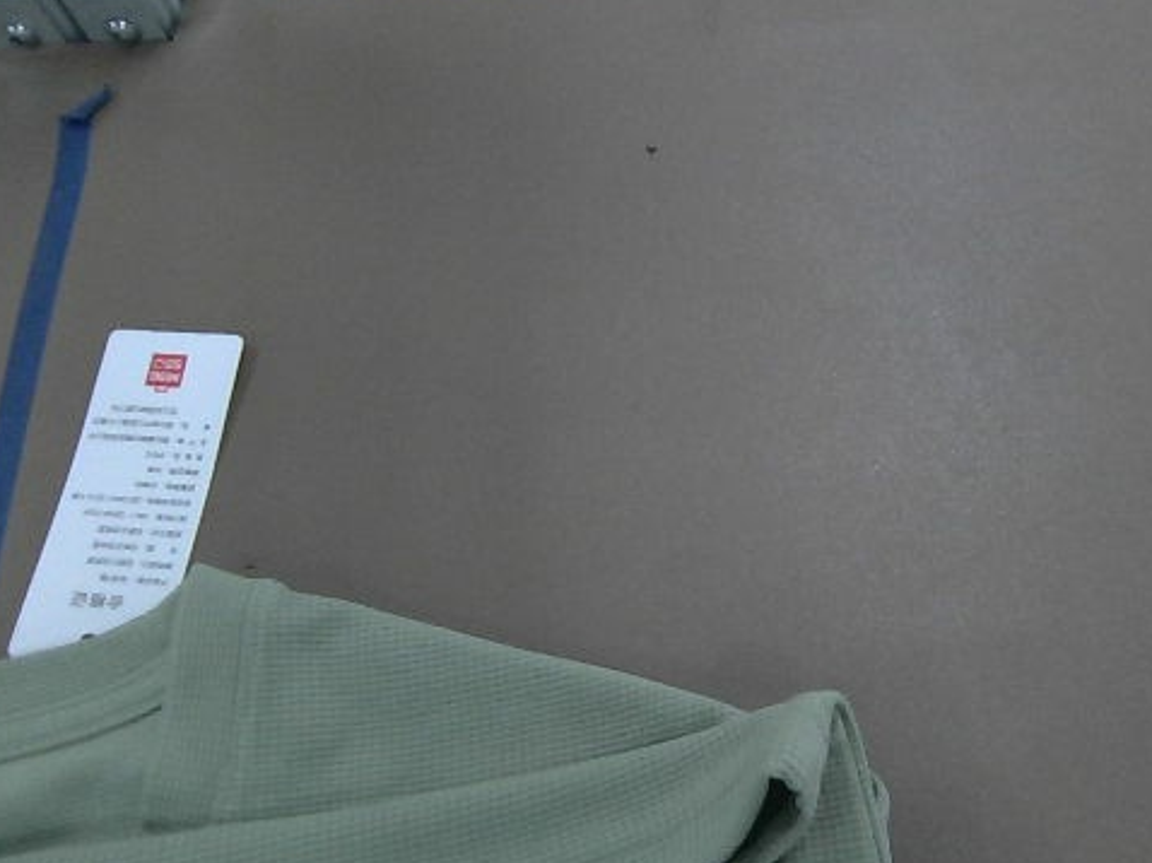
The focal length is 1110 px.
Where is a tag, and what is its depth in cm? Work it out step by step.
Position in the image: (124, 488)
Opposite edges: (87, 638), (186, 333)
Apparent size = √((186 − 87)² + (638 − 333)²) = 321 px
True size ≈ 9.2 cm
Distance = focal length × true size ÷ apparent size = 1110 × 9.2 ÷ 321 = 31.8 cm
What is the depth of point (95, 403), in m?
0.321
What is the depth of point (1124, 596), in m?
0.299
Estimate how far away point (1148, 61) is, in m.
0.372
